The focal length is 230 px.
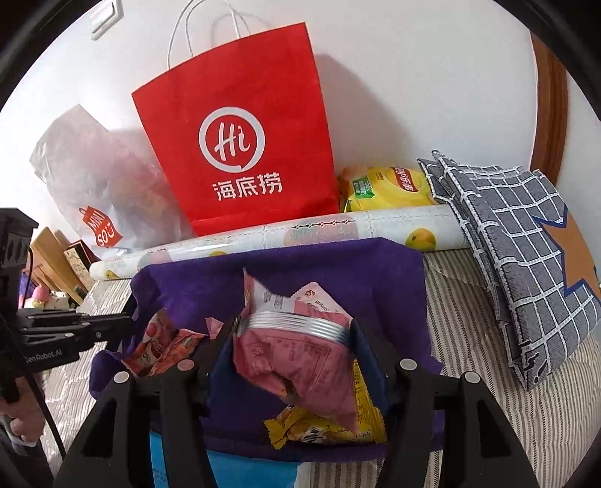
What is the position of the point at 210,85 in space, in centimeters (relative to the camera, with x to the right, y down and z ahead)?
(-9.3, -19.0, 18.2)

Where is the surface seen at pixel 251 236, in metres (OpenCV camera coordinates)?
(-0.054, -0.029, 0.271)

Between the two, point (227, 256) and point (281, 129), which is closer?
point (281, 129)

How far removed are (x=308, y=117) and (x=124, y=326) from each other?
26.5 cm

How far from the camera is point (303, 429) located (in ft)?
0.374

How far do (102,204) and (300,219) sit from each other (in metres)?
0.307

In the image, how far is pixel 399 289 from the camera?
198 mm

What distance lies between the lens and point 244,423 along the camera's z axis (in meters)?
0.155

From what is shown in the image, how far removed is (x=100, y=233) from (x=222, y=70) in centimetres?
34.0

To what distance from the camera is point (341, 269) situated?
0.249 metres

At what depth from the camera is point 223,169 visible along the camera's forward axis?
0.263 m

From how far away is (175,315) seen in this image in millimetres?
257

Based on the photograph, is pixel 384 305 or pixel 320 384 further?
pixel 384 305

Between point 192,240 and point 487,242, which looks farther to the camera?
point 192,240

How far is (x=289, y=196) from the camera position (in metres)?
0.281

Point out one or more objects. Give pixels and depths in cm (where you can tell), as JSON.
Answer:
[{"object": "red-orange packet", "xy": [161, 345], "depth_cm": 18.4}, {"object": "pink packet", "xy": [300, 360], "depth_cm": 8.9}, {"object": "yellow chips bag", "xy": [387, 184], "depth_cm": 30.2}, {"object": "white plastic shopping bag", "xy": [86, 179]}, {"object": "red paper bag", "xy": [240, 150], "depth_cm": 24.3}, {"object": "rolled patterned sheet", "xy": [338, 228], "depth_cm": 25.4}]

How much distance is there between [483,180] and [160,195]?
0.506 meters

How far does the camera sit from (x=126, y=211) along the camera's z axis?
0.913 ft
